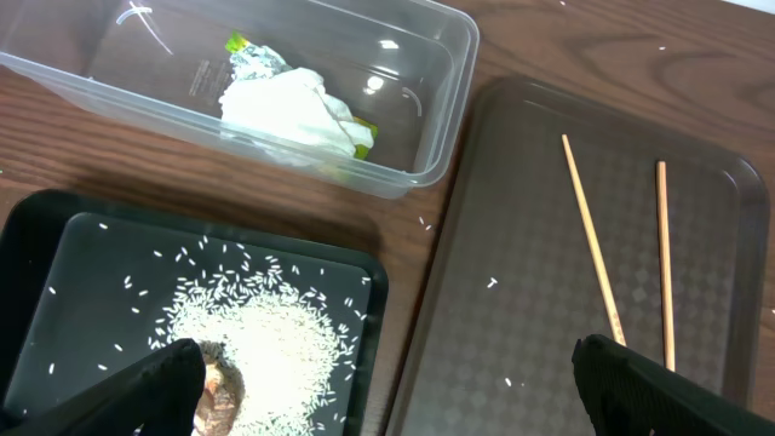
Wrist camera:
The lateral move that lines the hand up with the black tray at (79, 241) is 248mm left.
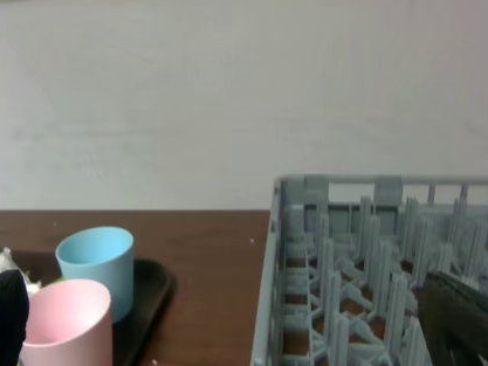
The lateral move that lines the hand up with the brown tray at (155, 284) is 91mm left.
